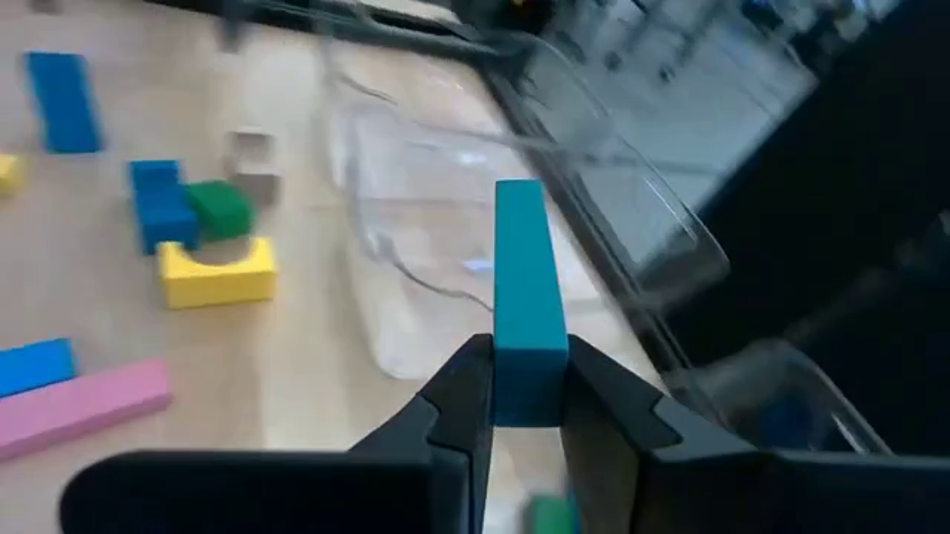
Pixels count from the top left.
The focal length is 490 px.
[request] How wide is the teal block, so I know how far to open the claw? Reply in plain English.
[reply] The breadth of the teal block is about 1.4 cm.
